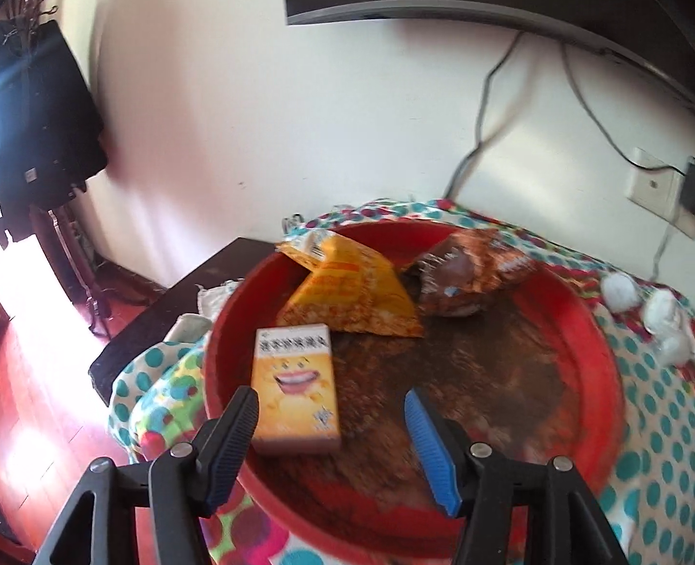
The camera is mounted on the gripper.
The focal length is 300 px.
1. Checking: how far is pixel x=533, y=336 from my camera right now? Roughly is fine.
Close to 24cm.
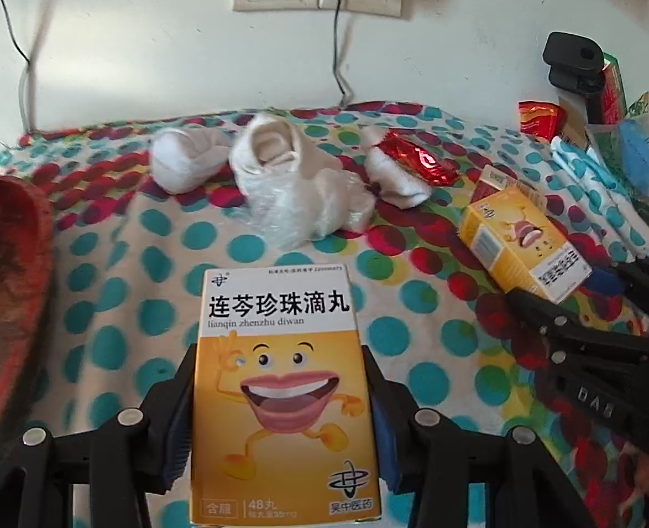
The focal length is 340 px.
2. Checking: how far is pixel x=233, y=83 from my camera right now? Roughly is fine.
Close to 32cm.
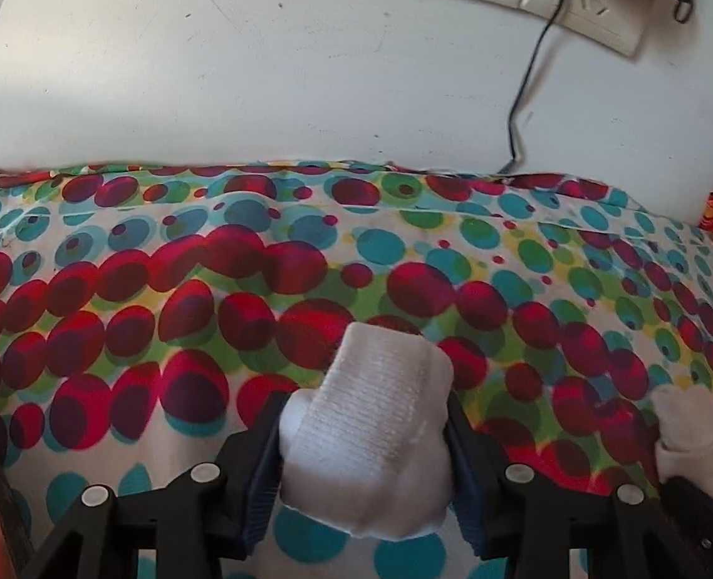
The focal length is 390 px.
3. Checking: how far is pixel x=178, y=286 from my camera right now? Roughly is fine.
Close to 15cm.
